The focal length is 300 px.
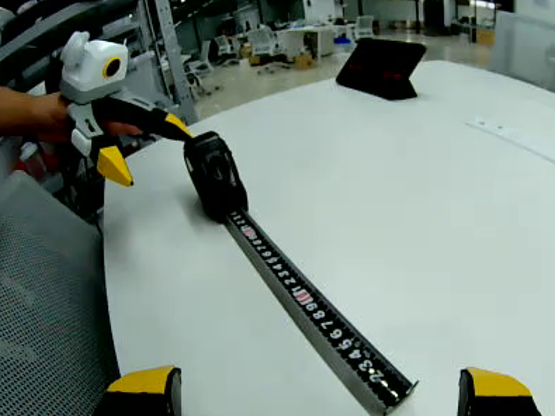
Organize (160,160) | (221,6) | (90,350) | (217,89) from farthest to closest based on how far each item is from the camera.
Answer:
(221,6) → (217,89) → (160,160) → (90,350)

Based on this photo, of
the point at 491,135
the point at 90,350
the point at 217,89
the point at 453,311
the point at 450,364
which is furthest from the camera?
the point at 217,89

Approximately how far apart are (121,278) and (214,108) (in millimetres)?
3091

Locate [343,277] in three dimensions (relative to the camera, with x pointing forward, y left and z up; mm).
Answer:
(226, -51, -55)

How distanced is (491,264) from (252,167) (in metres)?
0.319

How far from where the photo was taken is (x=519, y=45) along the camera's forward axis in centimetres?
68.1

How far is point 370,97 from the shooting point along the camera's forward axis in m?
0.567

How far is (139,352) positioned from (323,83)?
2.375 feet

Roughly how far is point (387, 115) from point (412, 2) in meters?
6.607

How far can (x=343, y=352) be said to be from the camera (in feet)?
0.553

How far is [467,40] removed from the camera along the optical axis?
4287 millimetres

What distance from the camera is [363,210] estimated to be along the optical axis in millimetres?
283

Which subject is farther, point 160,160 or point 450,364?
point 160,160

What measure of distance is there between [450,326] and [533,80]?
107.7 cm

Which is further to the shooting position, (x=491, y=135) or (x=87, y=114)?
(x=491, y=135)

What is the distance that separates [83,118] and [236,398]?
0.313m

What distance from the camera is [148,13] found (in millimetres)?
1292

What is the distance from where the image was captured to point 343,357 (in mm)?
165

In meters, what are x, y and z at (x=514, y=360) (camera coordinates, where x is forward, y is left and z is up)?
(0.130, -0.153, -0.101)

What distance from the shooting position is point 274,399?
0.160m

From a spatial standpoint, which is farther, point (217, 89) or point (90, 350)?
point (217, 89)

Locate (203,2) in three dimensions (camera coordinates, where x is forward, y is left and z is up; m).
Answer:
(4.962, 1.692, 4.233)

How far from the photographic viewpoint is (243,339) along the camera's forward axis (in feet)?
0.666
